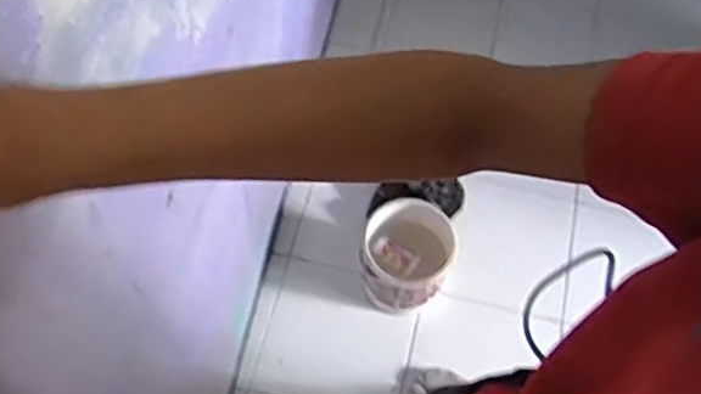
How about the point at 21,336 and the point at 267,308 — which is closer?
the point at 21,336

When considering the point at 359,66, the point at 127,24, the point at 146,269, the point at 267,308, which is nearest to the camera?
the point at 359,66

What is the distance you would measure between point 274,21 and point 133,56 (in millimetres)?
1089

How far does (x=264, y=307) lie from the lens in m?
1.554

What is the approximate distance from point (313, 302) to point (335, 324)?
0.068 meters

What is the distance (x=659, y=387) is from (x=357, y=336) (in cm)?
94.2

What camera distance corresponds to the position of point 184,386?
1.336 metres

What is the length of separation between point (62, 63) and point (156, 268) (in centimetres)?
85.6

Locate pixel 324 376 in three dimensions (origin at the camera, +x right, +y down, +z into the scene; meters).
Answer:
(-0.057, 0.387, 1.584)

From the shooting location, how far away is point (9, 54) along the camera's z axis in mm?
451

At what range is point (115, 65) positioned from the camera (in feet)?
1.985

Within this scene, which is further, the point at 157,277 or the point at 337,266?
the point at 337,266

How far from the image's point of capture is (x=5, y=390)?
0.537m

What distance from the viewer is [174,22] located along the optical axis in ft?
2.411

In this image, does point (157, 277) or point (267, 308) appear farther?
point (267, 308)

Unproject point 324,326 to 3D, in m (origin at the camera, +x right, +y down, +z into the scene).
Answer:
(-0.057, 0.281, 1.591)

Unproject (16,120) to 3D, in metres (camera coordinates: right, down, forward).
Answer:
(-0.141, -0.032, 0.310)

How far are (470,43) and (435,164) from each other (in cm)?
191.0

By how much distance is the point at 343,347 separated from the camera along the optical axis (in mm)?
1594

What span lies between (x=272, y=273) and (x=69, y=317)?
37.18 inches

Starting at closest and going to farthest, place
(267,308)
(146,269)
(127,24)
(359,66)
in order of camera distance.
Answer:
(359,66) < (127,24) < (146,269) < (267,308)

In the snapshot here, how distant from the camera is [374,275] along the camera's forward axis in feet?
4.825

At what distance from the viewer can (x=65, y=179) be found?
12.83 inches
